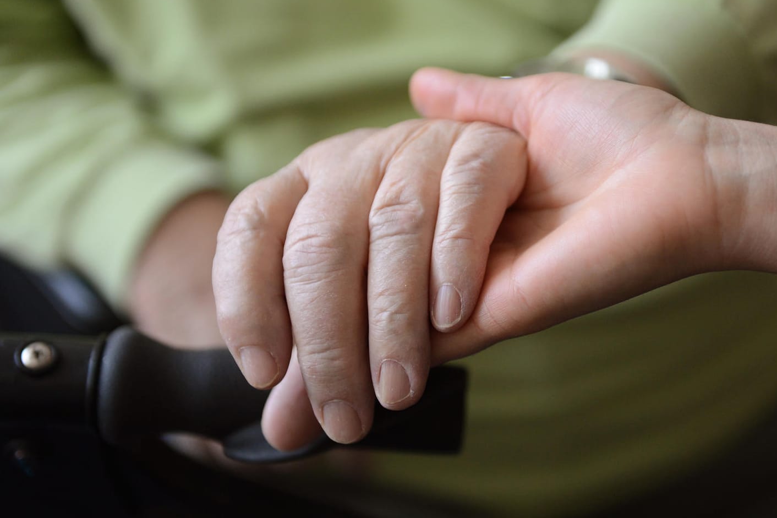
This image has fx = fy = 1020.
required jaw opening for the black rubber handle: 4.0 cm.
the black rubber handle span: 13.5 cm.
